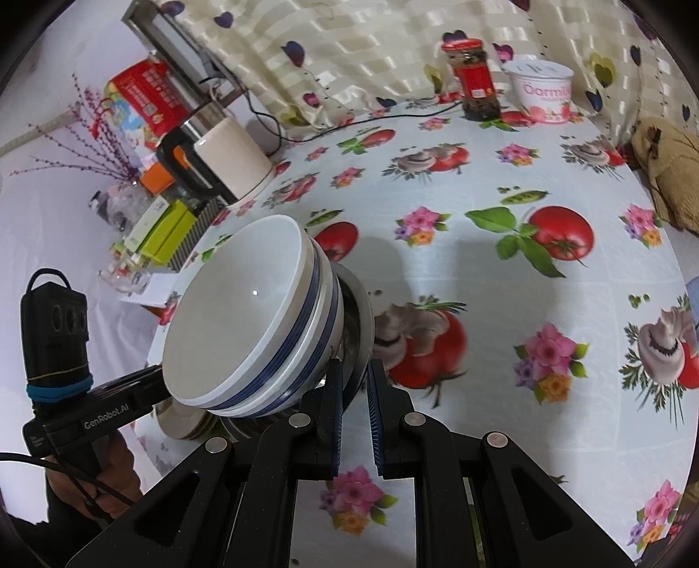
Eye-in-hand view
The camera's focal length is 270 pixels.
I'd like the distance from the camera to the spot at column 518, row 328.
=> 165 mm
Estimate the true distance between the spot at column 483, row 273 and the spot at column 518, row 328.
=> 56 mm
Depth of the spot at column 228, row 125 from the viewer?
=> 415 mm
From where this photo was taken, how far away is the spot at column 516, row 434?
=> 130 mm
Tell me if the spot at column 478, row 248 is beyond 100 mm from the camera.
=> Yes
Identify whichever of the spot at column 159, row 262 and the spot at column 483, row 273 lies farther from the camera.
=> The spot at column 159, row 262
